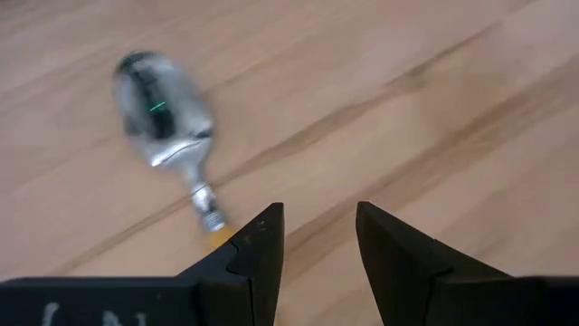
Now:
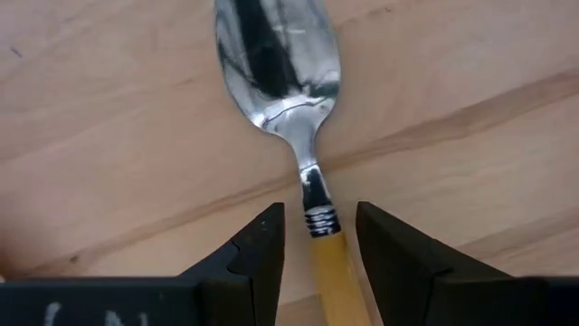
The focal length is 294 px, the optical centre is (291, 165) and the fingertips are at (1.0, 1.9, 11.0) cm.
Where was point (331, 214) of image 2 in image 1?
[216, 217]
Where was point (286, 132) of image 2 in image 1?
[179, 167]
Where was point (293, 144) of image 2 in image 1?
[185, 175]
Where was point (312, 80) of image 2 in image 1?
[192, 130]
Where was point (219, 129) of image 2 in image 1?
[123, 177]
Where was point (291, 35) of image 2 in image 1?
[176, 100]
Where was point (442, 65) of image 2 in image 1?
[280, 108]
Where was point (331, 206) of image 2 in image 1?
[217, 211]
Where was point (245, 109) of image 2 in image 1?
[145, 156]
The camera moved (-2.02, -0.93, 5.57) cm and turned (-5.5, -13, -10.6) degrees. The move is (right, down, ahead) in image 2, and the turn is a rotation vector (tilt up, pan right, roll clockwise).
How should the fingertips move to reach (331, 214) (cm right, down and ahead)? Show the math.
In image 1: (216, 217)
Lens distortion: small
Corrected for the turn = (216, 217) rotated by (5.5, 13, 10.6) degrees = (279, 179)
Shift in x = 279 - 331 = -52 px
Pixels from centre = 279 - 291 = -12 px
Depth = (focal length * move right - pixels from centre * move ahead) / shift = (294 * (-2.02) - (-12) * 5.57) / (-52) = (-593.88 - (-66.84)) / (-52) = -527.04 / (-52) = 10.1 cm
Right of the camera = (x - centre x) * depth / focal length = (331 - 291) * 10.1 / 294 = 1.4 cm
Down from the camera = (y - centre y) * depth / focal length = (214 - 165) * 10.1 / 294 = 1.7 cm
From the fingertips = (right, down, depth) - fingertips = (1.4, 1.7, 10.1) - (1.0, 1.9, 11.0) = (0.4, -0.2, -0.9) cm
Would closing now pinch that exact spot? yes
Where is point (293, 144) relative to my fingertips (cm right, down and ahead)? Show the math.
In image 1: (185, 175)
Lens distortion: small
Corrected for the turn = (185, 175) rotated by (5.5, 13, 10.6) degrees = (258, 134)
Shift in x = 258 - 293 = -35 px
Pixels from centre = 258 - 291 = -33 px
Depth = (focal length * move right - pixels from centre * move ahead) / shift = (294 * (-2.02) - (-33) * 5.57) / (-35) = (-593.88 - (-183.81)) / (-35) = -410.07 / (-35) = 11.7 cm
Right of the camera = (x - centre x) * depth / focal length = (293 - 291) * 11.7 / 294 = 0.1 cm
Down from the camera = (y - centre y) * depth / focal length = (144 - 165) * 11.7 / 294 = -0.8 cm
From the fingertips = (right, down, depth) - fingertips = (0.1, -0.8, 11.7) - (1.0, 1.9, 11.0) = (-0.9, -2.7, 0.7) cm
Would closing now pinch that exact spot? no
